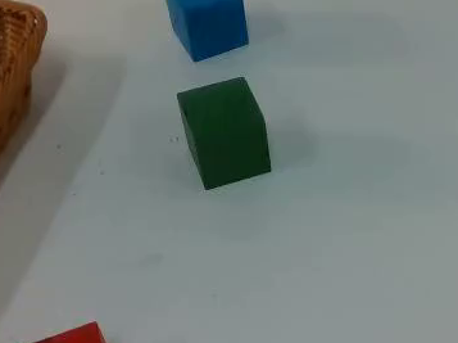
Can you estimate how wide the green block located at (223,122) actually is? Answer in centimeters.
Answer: Something like 5.2 centimeters.
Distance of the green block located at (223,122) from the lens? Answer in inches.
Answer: It's 20.1 inches away.
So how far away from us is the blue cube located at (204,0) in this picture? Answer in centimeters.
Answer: The camera is 59.9 centimeters from the blue cube located at (204,0).
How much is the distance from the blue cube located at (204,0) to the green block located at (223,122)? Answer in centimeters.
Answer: Approximately 13.9 centimeters.
